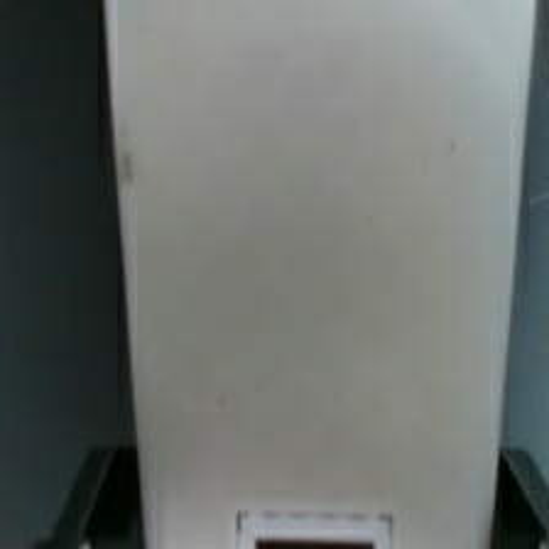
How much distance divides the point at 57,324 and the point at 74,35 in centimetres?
4.0

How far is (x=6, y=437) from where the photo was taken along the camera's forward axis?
0.337ft

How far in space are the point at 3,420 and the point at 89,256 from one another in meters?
0.037

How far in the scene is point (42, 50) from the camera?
88 millimetres

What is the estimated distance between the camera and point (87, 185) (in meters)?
0.092

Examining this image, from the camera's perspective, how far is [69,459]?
4.04 inches

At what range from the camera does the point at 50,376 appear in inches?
3.92

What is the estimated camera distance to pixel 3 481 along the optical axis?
4.13 inches

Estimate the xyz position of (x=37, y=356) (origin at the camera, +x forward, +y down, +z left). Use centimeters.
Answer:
(9.9, 1.2, 6.1)

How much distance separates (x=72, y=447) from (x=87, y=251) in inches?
1.22

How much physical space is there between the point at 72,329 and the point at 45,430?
1.9cm

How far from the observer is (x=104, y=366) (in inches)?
3.87

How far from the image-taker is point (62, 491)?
10.4 centimetres

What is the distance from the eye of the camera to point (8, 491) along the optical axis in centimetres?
10.5

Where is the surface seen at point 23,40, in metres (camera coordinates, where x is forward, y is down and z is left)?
(0.087, -0.029, 0.058)

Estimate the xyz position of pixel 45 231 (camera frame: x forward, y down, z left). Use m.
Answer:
(0.094, -0.005, 0.056)

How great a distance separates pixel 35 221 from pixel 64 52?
2.4 centimetres
